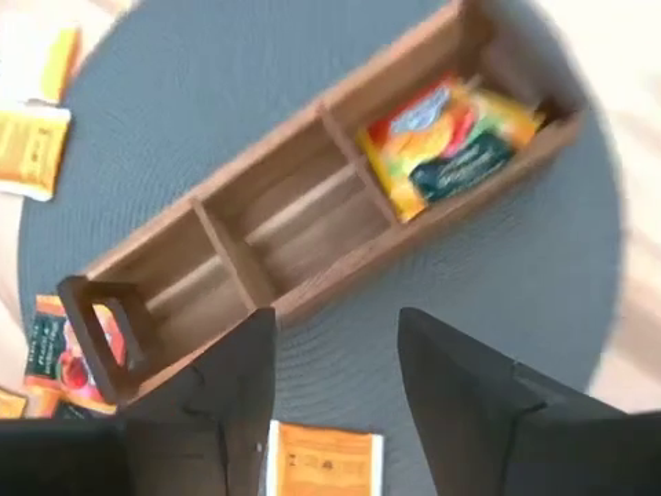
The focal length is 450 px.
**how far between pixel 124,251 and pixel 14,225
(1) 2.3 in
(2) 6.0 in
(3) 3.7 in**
2

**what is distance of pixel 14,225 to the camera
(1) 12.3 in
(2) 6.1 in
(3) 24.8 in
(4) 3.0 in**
1

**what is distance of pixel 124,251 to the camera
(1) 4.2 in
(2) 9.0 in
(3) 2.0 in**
2

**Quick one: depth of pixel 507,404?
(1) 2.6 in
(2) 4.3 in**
1

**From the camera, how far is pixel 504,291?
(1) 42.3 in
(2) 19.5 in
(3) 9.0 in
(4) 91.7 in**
3

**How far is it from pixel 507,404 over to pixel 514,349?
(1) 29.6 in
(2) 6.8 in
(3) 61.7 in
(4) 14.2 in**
2

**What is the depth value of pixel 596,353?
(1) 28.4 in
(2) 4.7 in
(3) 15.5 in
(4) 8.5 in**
4

